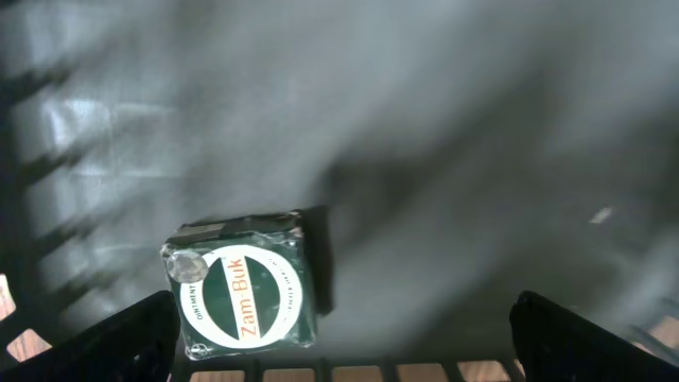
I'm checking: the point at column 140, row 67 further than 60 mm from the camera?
yes
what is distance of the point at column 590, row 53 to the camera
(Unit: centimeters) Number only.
17.2
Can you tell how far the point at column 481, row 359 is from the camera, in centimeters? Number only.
20.7
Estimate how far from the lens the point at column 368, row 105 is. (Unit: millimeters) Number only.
167
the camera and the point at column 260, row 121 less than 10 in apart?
yes
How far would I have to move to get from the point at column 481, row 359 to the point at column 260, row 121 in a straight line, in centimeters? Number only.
18.8
